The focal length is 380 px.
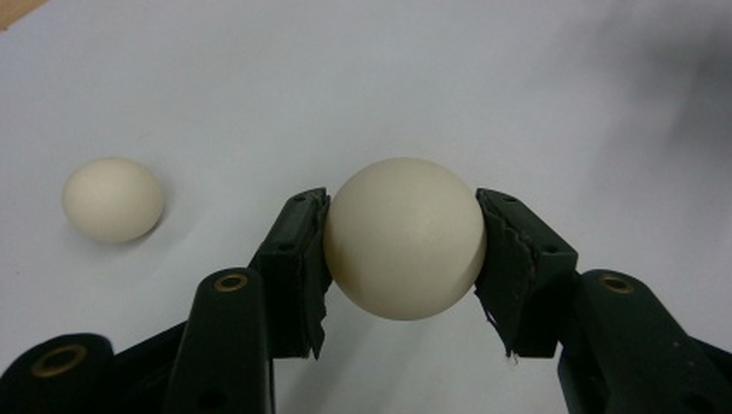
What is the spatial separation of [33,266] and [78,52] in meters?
0.147

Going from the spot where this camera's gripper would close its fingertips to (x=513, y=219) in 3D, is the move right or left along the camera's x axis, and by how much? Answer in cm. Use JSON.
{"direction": "right", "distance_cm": 2.0}

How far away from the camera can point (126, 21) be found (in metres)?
0.257

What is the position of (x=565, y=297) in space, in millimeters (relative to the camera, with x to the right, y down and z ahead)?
(34, 16, 64)

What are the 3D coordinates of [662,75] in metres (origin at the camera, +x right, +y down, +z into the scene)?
(0.193, -0.086, 0.242)

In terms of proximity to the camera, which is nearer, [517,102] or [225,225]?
[225,225]

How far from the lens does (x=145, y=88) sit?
232mm

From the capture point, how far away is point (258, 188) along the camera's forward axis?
0.663 ft

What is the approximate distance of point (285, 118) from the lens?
0.223 metres

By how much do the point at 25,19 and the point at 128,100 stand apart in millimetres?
113

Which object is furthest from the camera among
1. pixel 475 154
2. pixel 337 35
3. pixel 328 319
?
pixel 337 35

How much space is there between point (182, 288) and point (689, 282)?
247mm

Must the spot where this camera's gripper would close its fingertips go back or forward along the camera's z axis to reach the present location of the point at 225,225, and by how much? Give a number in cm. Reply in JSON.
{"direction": "forward", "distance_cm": 7.9}

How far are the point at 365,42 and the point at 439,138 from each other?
9.0cm

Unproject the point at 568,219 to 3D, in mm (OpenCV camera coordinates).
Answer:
(107, 7, 197)

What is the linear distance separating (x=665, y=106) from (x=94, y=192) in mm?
317

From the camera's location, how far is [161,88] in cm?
23.2

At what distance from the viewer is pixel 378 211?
2.89 inches

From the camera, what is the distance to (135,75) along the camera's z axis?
0.775ft

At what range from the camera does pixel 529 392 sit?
161 mm

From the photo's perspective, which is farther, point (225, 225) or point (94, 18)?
point (94, 18)

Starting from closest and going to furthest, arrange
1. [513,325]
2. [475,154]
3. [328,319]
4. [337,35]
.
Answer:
[513,325] < [328,319] < [475,154] < [337,35]

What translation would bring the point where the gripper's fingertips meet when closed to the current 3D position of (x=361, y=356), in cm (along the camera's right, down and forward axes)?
(-1.1, 5.9, 5.3)

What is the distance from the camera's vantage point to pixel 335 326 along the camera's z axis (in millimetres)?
172

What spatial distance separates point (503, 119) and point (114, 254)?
0.224m

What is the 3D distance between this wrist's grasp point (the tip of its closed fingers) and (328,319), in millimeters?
79

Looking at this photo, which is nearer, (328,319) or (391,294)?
(391,294)
